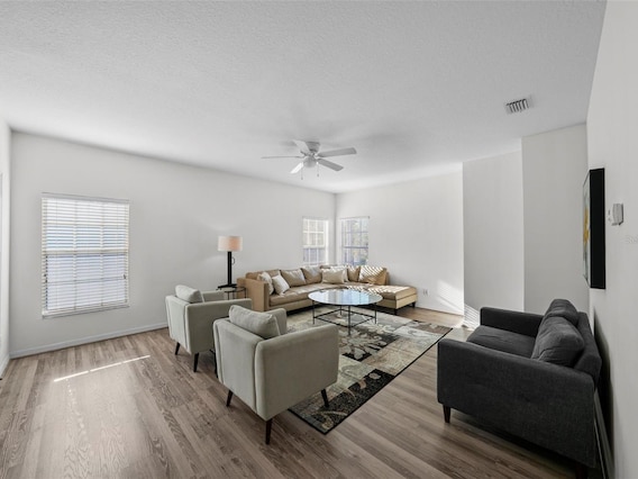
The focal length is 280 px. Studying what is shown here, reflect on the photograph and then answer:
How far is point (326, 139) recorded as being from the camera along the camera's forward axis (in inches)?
143

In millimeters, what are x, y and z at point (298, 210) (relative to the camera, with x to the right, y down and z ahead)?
(-522, -692, 6638)

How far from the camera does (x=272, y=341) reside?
196 cm

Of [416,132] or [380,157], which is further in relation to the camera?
[380,157]

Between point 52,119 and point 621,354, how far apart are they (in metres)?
5.01

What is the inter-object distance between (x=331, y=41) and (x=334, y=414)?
109 inches

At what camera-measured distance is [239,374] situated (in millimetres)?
2106

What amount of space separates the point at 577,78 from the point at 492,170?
2160 mm

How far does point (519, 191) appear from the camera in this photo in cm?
421

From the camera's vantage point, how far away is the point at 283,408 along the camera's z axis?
2003mm

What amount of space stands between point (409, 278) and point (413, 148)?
119 inches

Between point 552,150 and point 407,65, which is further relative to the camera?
point 552,150

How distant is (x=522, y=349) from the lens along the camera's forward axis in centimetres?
248

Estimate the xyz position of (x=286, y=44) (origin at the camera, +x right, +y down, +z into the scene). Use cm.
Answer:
(-23, -134, 189)

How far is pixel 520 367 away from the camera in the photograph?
184 centimetres

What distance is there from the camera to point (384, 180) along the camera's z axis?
603cm

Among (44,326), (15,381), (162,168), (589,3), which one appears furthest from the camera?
(162,168)

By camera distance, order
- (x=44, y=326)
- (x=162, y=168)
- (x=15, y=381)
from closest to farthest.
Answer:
(x=15, y=381)
(x=44, y=326)
(x=162, y=168)

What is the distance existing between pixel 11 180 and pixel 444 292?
6.83 metres

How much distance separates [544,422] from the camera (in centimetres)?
175

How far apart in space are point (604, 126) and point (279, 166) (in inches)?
156

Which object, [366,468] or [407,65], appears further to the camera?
[407,65]

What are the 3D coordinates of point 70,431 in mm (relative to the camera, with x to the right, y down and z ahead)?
(-1878, 1441, 1992)
